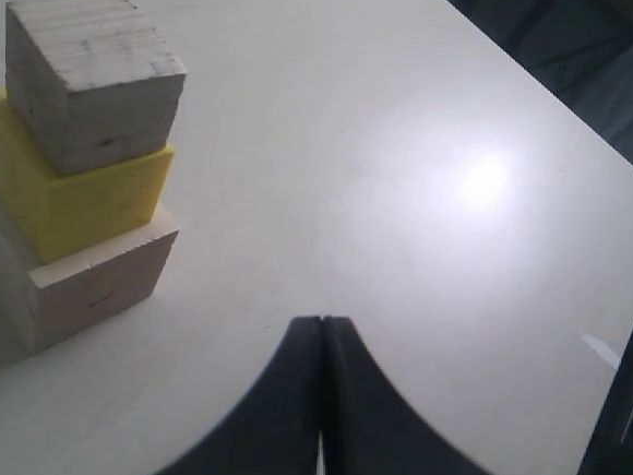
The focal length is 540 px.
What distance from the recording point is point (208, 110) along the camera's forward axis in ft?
1.620

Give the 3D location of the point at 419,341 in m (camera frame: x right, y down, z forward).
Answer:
(0.085, 0.085, 0.445)

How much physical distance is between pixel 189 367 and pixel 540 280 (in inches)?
14.90

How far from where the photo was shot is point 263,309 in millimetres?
399

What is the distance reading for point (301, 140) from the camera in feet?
1.723

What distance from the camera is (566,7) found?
8.397 feet

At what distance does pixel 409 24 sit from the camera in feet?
2.517

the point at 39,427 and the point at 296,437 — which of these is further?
the point at 39,427

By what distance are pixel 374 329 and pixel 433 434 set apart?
363mm

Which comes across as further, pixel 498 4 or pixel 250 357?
pixel 498 4

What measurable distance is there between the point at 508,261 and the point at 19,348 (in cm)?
43.9

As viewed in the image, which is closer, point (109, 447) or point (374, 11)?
point (109, 447)

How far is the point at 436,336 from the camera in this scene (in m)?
0.455

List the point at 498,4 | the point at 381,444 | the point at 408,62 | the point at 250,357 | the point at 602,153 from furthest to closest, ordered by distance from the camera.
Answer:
the point at 498,4 > the point at 602,153 > the point at 408,62 > the point at 250,357 > the point at 381,444

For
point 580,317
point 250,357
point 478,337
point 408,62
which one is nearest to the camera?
point 250,357

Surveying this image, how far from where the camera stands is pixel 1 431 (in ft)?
0.953

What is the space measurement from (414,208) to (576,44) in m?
2.442

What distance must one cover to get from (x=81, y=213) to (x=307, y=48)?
438mm

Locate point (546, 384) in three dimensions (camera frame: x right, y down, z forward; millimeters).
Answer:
(201, 128, 478)

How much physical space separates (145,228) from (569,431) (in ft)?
1.258

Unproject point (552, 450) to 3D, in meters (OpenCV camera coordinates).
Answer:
(0.189, 0.170, 0.440)

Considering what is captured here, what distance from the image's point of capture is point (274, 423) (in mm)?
76

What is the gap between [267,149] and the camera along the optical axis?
49.8 centimetres
